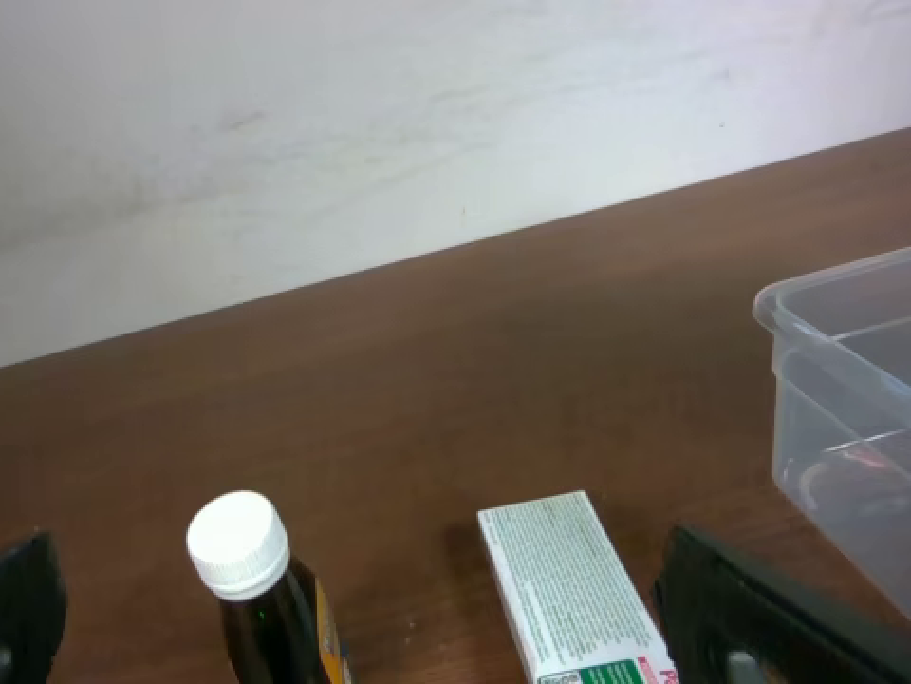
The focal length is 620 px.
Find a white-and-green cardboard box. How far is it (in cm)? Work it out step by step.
Pixel: (585, 633)
Edges: (509, 621), (630, 579)
Size in the image = √((630 - 509)² + (621 - 579)²) = 128 px
Physical size ≈ 5.1 cm
Distance = focal length × physical size / size in the image = 620 × 5.1 / 128 = 24.7 cm
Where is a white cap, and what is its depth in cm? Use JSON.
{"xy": [236, 531], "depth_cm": 17.4}
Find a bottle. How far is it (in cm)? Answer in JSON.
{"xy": [278, 624], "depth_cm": 18.4}
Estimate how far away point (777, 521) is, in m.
0.281
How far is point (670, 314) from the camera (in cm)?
44.4
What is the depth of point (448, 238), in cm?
64.1
